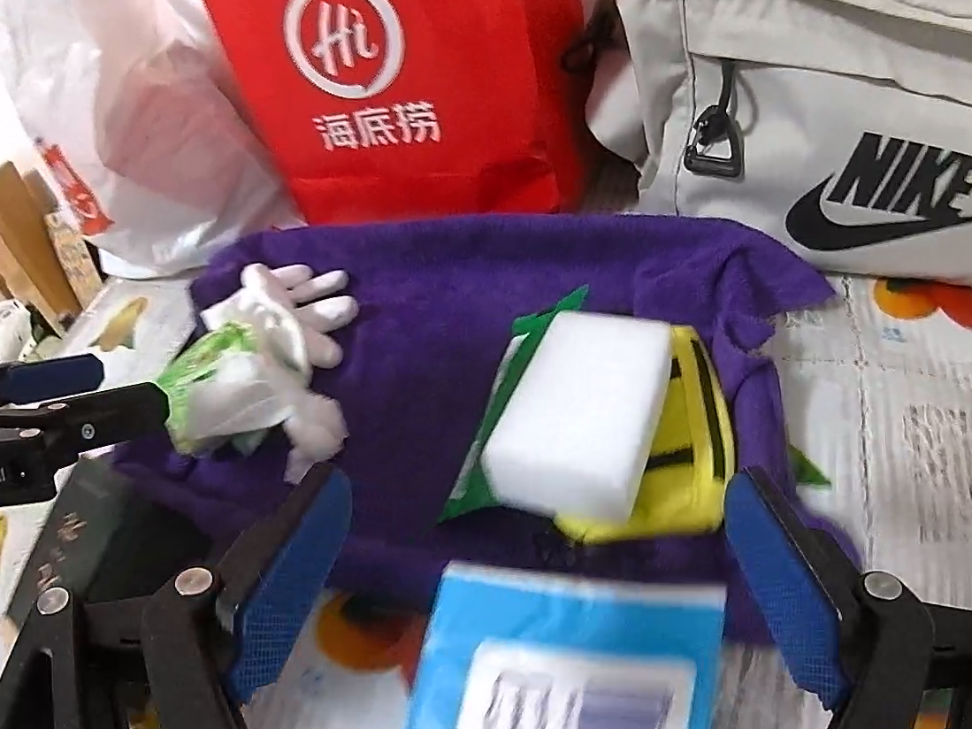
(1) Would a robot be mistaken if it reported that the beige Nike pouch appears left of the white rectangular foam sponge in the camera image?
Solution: yes
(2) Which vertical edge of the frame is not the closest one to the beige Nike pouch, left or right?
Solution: left
